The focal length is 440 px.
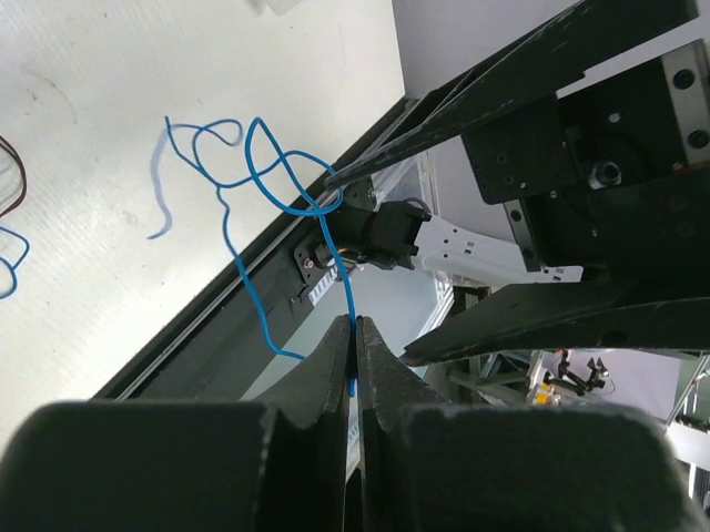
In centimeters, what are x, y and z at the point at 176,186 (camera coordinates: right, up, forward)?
(-17.6, 8.4, 42.2)

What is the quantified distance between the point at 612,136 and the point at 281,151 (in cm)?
41.2

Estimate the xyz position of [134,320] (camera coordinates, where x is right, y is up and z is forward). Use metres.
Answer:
(-0.217, -0.047, 0.420)

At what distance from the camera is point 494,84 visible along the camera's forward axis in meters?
0.152

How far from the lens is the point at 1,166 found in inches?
11.98

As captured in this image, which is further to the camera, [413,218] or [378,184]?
[378,184]

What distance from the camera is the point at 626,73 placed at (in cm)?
16.1

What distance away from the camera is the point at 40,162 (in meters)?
0.323

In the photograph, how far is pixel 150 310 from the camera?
0.431 m

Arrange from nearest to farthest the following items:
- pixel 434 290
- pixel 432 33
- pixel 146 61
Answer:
1. pixel 146 61
2. pixel 432 33
3. pixel 434 290

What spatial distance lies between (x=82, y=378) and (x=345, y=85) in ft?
1.542

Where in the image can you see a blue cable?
(350, 293)

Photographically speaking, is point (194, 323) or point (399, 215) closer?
point (194, 323)

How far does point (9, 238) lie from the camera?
1.045 feet

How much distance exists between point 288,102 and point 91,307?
0.311 meters

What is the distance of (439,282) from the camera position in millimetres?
1072

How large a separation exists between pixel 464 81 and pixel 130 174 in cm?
31.6

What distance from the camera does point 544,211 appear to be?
0.211 m
